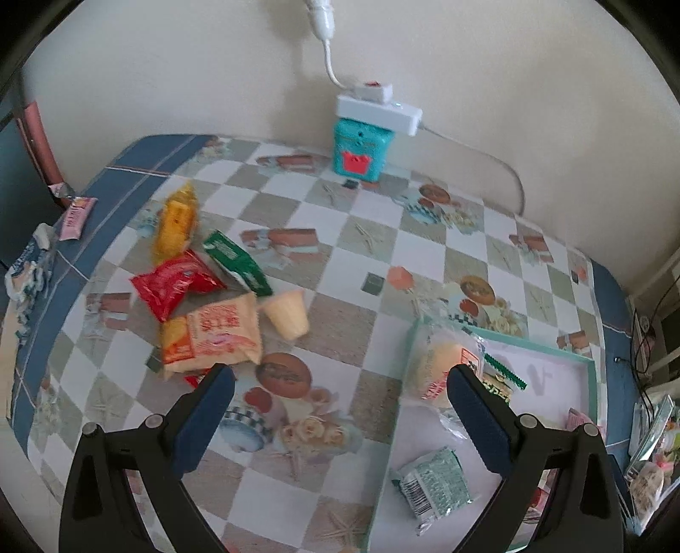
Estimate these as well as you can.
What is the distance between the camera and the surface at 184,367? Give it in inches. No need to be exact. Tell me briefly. Estimated at 8 inches.
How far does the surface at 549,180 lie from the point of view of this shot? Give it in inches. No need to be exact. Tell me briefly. The camera is 12 inches from the surface at 549,180.
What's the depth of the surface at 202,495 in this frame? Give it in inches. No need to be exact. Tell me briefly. About 6 inches from the camera.
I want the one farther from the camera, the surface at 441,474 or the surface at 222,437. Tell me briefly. Looks like the surface at 222,437.
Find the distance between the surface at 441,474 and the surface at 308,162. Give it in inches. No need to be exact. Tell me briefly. 17 inches or so.
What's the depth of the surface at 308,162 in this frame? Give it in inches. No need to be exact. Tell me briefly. I'd say 15 inches.
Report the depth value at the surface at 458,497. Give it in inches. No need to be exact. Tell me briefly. It's 6 inches away.
